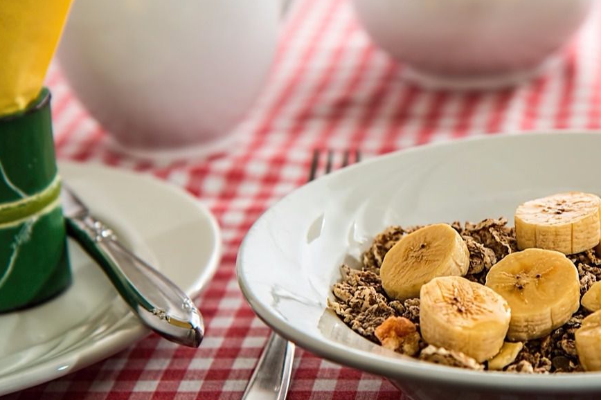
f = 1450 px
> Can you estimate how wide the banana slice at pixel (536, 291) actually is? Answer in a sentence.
My estimate is 30 millimeters.
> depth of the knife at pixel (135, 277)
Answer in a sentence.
The depth is 578 millimeters.
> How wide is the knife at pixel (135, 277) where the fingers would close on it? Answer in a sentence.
It measures about 16 millimeters.
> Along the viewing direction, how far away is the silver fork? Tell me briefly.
Looks like 557 millimeters.
